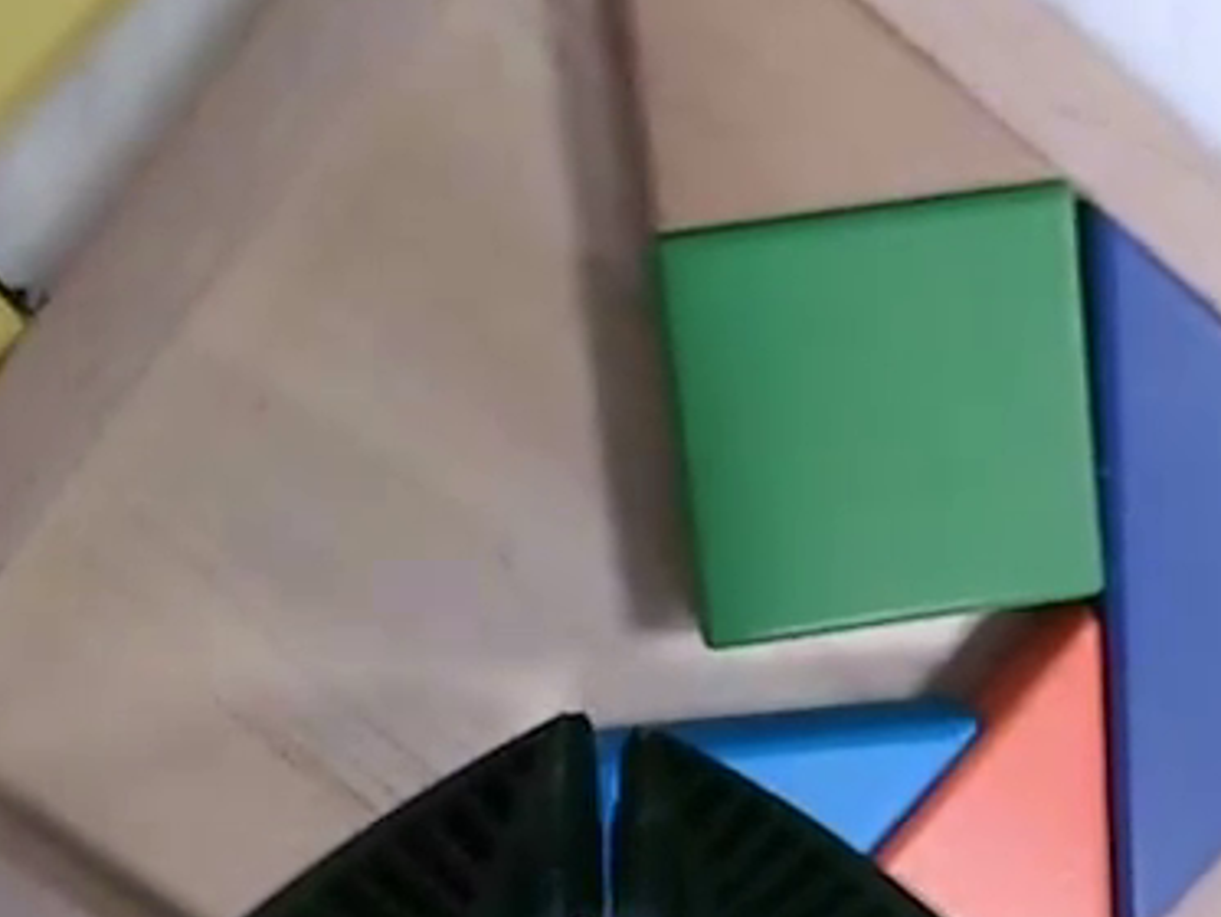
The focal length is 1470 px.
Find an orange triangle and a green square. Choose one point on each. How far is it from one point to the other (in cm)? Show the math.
Orange triangle: pixel (1032, 807), depth: about 13.0 cm
Green square: pixel (878, 411), depth: about 12.3 cm
Offset across the image: about 3.7 cm
Depth offset = 13.0 - 12.3 = 0.7 cm
Total distance = sqrt(offset across the image^2 + depth offset^2) = sqrt(3.7^2 + 0.7^2) = 3.8 cm
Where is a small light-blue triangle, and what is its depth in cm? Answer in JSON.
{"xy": [846, 771], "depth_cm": 12.9}
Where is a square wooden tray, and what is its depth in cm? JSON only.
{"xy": [152, 266], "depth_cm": 12.4}
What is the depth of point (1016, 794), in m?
0.129
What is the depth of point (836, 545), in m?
0.124
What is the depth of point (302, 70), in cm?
12.2
